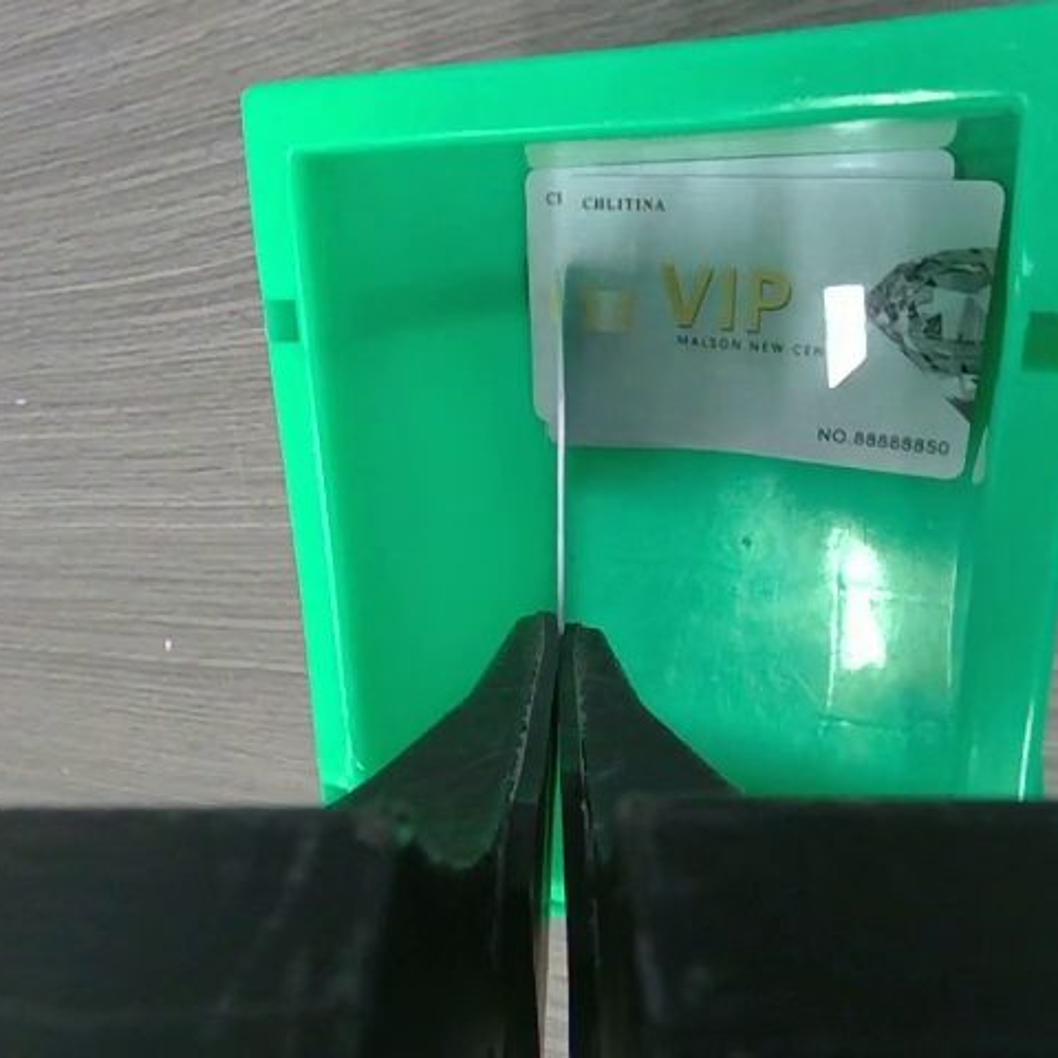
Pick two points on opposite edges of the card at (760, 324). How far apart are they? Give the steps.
Real size: about 5.4 cm
Opposite edges: (757, 452), (765, 176)
Size in the image = sqrt((765 - 757)^2 + (452 - 176)^2) = 276 px
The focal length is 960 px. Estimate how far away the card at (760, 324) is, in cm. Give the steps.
Depth = focal length * real size / size in the image = 960 * 5.4 / 276 = 18.8 cm
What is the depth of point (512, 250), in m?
0.200
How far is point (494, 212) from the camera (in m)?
0.192
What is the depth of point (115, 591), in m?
0.313
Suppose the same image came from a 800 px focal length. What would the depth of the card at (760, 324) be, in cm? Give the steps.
Depth = focal length * real size / size in the image = 800 * 5.4 / 276 = 15.7 cm
